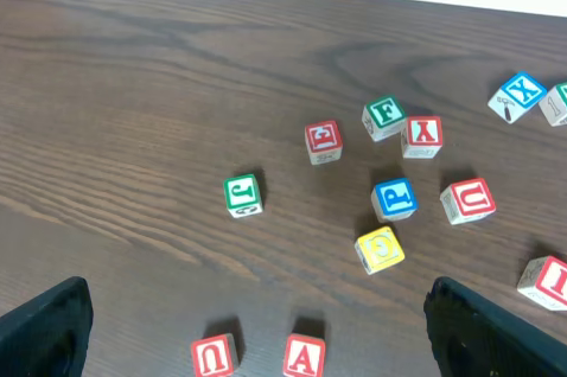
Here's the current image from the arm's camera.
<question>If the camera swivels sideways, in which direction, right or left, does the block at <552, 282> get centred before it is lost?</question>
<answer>right</answer>
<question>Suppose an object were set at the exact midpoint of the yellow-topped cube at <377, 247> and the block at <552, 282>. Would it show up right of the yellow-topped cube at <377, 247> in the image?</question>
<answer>yes</answer>
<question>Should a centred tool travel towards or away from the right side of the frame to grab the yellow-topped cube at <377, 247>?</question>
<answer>towards</answer>
